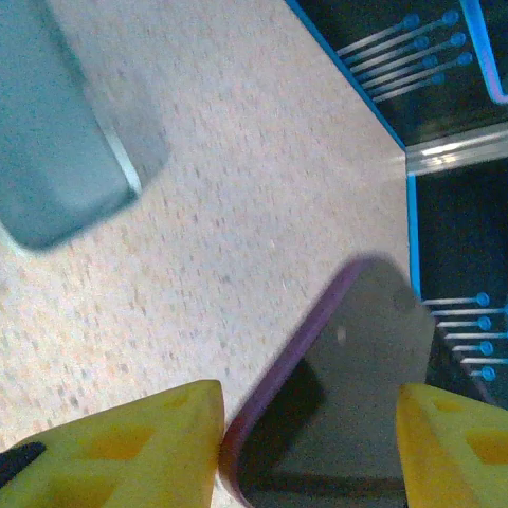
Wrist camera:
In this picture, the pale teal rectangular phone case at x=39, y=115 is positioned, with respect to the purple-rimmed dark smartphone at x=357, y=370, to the left.
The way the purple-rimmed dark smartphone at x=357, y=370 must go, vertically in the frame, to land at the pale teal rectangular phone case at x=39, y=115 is up.
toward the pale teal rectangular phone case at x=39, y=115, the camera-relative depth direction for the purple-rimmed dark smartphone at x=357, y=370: farther
